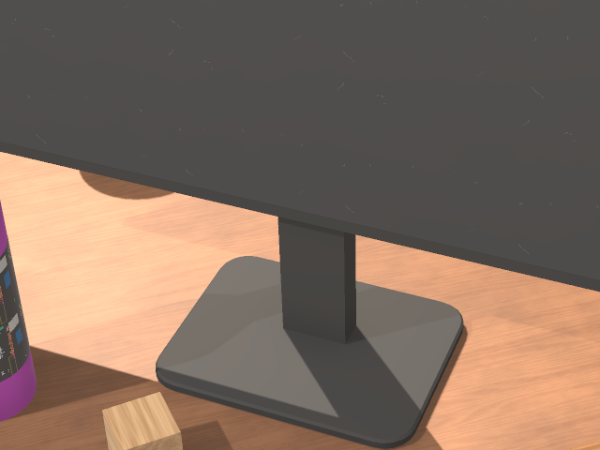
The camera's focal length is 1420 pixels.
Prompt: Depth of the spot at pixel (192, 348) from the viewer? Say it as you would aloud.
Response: one thousand one hundred fifty-five millimetres

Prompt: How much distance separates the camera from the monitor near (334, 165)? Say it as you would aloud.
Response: one thousand thirty-two millimetres

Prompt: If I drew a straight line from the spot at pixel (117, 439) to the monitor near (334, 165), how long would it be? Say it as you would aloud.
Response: two hundred fifty-four millimetres

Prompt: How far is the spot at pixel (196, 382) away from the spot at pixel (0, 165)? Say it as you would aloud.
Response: three hundred seventy-eight millimetres

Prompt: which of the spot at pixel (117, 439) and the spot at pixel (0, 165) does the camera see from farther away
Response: the spot at pixel (0, 165)

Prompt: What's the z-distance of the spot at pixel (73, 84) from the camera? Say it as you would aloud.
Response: one thousand eighty-five millimetres

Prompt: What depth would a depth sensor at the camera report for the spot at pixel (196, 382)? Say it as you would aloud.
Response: one thousand one hundred twenty-four millimetres

